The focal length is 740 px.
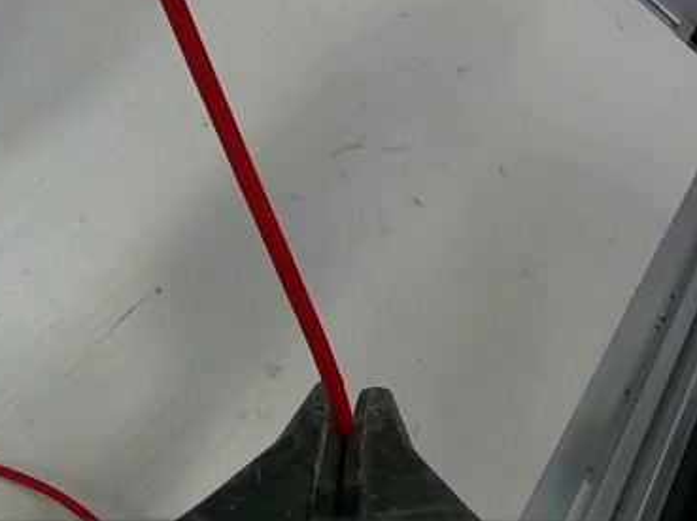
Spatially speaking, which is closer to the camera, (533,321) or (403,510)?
(403,510)

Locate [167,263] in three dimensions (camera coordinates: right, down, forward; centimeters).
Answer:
(-6.3, 0.1, 26.3)

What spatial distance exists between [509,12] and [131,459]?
0.958ft

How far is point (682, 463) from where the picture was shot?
30.8 centimetres

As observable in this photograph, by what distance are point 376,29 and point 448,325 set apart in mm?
146

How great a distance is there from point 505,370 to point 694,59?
0.259m

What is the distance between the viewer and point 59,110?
0.273m

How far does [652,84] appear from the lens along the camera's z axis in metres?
0.412

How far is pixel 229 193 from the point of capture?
28.4 centimetres

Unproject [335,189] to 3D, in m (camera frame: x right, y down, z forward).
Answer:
(-0.005, -0.028, 0.302)

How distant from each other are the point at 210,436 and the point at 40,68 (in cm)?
14.7

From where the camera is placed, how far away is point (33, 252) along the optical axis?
0.247m

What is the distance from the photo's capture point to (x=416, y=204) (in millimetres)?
314

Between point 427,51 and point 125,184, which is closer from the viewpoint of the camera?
point 125,184

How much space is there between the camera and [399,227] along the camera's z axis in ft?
1.004

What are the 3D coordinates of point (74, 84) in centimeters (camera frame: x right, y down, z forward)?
(-10.0, -6.4, 28.0)

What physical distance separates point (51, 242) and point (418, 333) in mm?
135

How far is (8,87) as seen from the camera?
27.0 cm

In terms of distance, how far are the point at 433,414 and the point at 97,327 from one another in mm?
123

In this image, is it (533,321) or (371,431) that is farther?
(533,321)

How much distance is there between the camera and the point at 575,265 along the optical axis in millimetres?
333

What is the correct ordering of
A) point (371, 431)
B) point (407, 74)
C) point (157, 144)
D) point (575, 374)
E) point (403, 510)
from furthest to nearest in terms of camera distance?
1. point (407, 74)
2. point (575, 374)
3. point (157, 144)
4. point (371, 431)
5. point (403, 510)

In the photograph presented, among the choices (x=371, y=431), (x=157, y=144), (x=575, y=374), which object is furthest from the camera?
(x=575, y=374)
